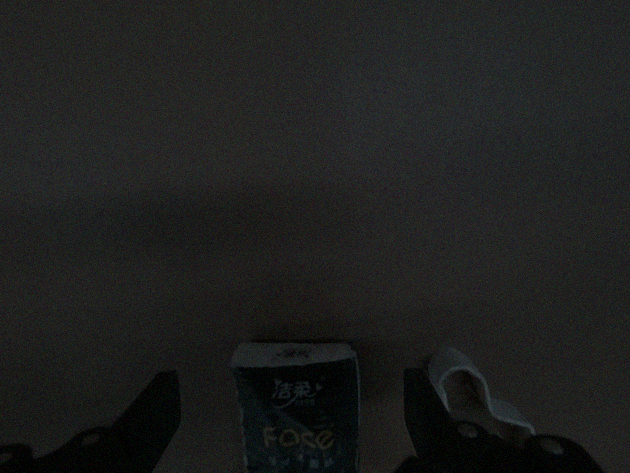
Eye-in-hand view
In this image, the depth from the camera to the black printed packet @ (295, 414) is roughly 0.156m.
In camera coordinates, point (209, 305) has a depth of 0.181m.
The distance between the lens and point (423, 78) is 0.163m.
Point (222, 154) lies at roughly 0.167m from the camera.
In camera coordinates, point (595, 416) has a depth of 0.194m.
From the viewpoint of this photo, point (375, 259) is 0.178m away.
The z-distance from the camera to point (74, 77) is 0.160m.
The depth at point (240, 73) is 0.161m.
